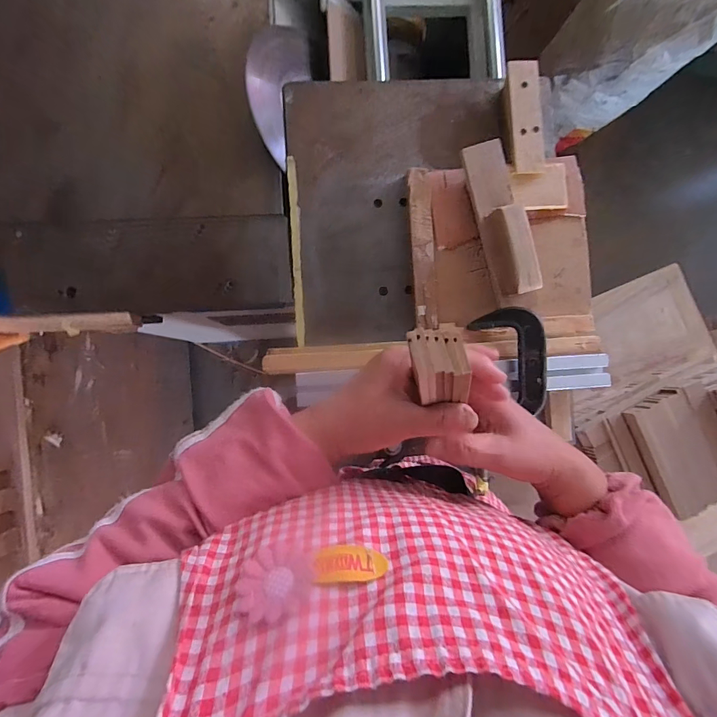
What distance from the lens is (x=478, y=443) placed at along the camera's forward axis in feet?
0.92

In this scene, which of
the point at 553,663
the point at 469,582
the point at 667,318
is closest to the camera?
the point at 553,663

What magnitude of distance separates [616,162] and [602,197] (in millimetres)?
114

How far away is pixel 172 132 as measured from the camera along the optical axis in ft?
1.59

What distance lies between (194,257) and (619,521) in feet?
1.69

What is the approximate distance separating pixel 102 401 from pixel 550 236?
2.742 ft

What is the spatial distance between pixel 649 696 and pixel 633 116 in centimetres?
166.8

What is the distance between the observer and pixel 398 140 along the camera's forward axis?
49.6 cm

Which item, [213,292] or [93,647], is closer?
[93,647]

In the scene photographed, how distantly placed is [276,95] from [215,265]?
232 millimetres

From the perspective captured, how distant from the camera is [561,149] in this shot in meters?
1.21

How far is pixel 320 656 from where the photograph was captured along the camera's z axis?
165 mm

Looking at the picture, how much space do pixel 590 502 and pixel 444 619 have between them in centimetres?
18.1

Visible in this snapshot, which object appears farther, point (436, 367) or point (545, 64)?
point (545, 64)

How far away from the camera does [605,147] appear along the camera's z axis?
130.7 cm

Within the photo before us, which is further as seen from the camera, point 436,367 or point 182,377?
point 182,377

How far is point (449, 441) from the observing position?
0.28 metres

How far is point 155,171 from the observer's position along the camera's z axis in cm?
48.6

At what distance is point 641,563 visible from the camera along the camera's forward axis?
0.26m

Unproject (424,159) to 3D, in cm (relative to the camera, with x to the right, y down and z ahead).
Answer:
(8.6, -25.9, 49.1)

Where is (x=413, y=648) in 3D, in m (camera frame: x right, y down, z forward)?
(0.023, 0.119, 0.156)

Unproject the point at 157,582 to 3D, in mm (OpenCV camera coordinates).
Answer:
(-105, 117, 201)

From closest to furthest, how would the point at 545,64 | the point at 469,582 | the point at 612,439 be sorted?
the point at 469,582 → the point at 612,439 → the point at 545,64
